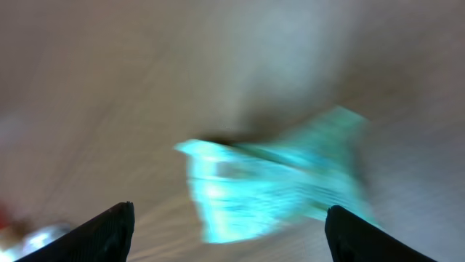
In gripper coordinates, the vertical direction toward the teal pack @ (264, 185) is down.
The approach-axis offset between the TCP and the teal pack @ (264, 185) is 3.4 inches.
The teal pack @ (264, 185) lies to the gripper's right.
